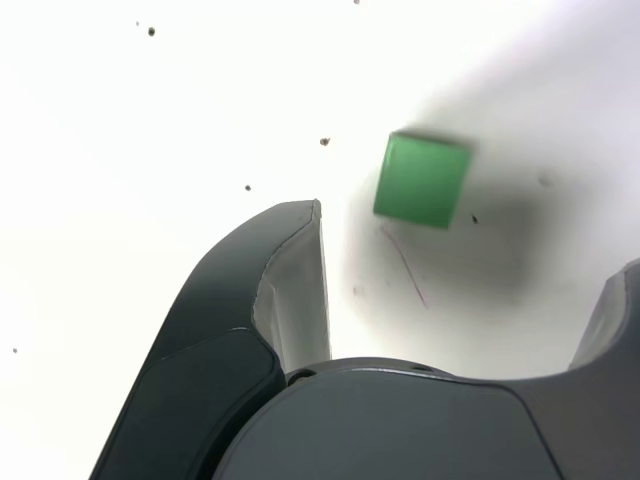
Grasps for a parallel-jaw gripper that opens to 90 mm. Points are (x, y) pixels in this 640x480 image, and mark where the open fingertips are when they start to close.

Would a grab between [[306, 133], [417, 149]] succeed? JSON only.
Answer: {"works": false, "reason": "finger_hits_object"}

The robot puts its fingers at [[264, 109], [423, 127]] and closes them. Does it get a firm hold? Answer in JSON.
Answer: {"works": false, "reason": "finger_hits_object"}

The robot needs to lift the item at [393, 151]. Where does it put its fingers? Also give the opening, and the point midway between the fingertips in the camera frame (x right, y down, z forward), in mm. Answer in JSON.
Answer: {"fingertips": [[361, 163], [472, 185]], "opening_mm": 62, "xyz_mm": [55, -37, 216]}

